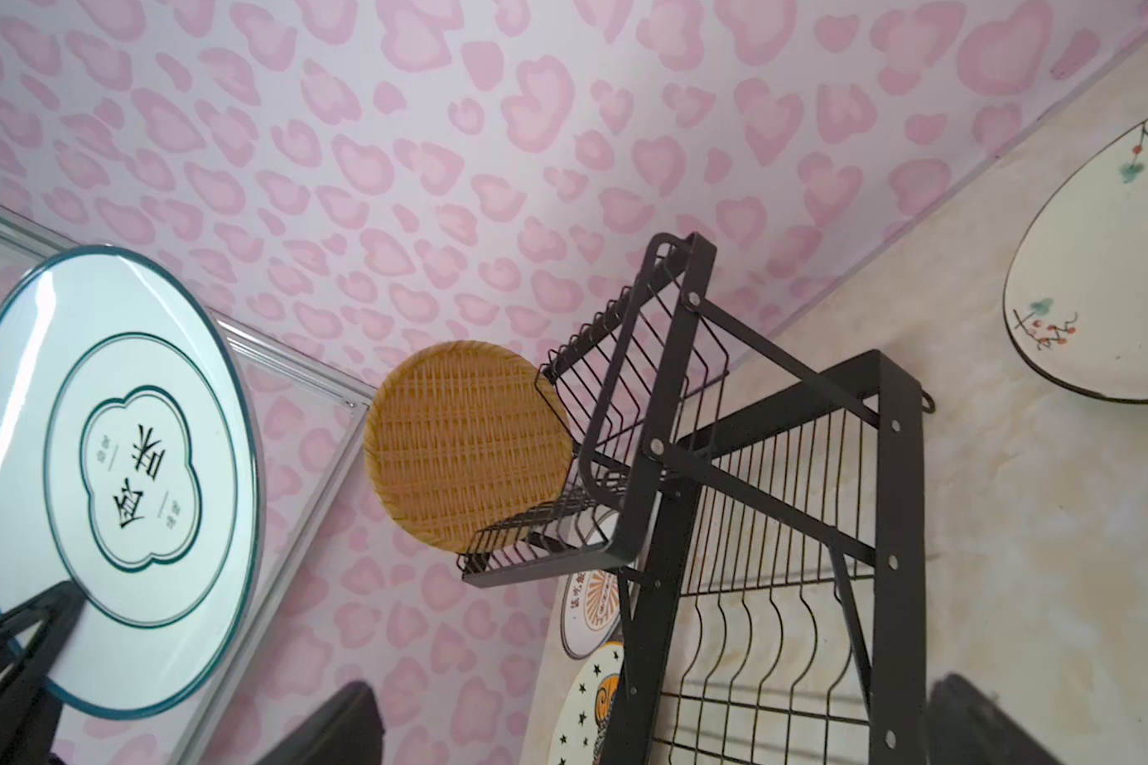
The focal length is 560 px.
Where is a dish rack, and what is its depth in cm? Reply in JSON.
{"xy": [730, 631], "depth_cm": 53.8}
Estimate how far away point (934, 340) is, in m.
0.479
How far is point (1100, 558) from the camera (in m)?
0.311
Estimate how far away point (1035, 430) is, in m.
0.372
